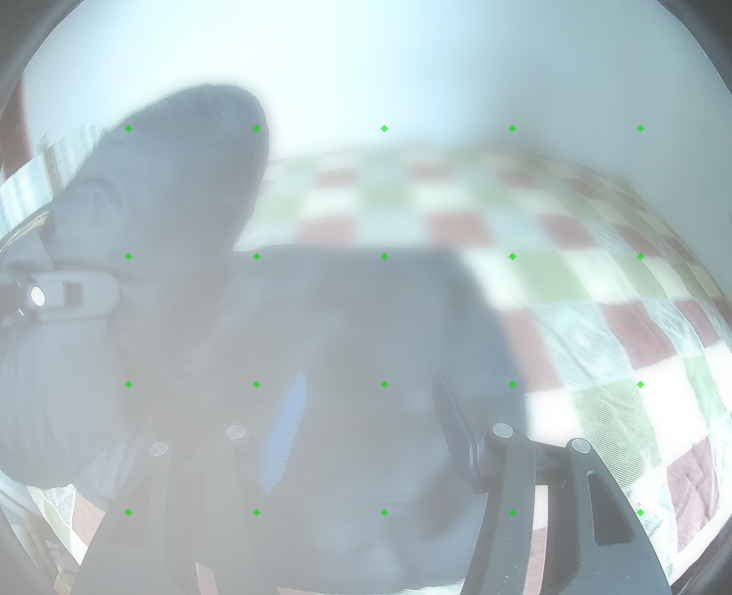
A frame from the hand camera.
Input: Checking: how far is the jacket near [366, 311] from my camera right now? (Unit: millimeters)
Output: 249
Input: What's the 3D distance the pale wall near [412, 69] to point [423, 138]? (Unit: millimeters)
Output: 215
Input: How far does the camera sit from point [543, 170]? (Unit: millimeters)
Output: 555
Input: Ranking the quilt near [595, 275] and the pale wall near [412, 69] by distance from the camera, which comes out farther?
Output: pale wall
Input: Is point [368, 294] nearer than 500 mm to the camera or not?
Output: Yes
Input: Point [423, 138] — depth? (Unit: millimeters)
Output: 686
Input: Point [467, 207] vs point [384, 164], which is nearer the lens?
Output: point [467, 207]
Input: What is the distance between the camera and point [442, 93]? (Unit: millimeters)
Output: 588
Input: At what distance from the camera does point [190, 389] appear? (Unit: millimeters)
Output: 192
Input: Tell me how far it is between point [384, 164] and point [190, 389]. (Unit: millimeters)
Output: 578
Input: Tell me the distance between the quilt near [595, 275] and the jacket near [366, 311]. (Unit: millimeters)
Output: 322
